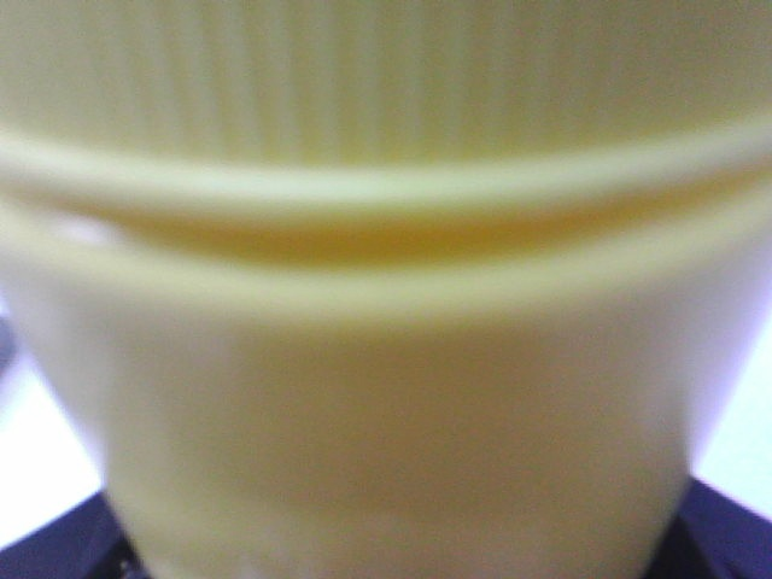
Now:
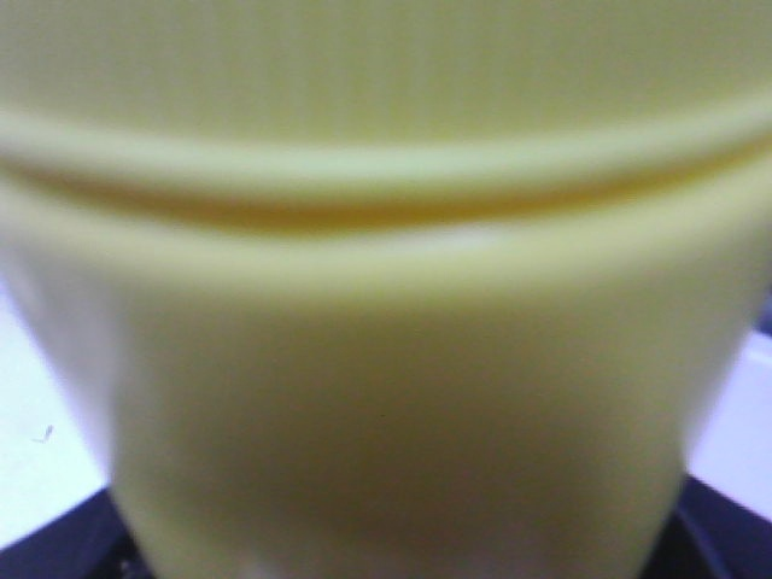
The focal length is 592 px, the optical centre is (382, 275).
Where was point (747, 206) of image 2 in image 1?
out of view
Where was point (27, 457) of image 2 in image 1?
hidden
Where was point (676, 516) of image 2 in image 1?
on the gripper
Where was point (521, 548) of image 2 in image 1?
on the gripper
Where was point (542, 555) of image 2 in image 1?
on the gripper
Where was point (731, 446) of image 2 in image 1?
out of view
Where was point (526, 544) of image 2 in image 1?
on the gripper
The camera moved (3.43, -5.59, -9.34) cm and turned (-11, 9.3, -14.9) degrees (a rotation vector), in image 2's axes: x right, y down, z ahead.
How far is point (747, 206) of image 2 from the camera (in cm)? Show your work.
Match in image 1: out of view, so can't triangulate
Estimated depth ~ 36.9 cm
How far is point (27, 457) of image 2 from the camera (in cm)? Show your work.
Match in image 1: hidden, so can't triangulate
Estimated depth ~ 25.1 cm
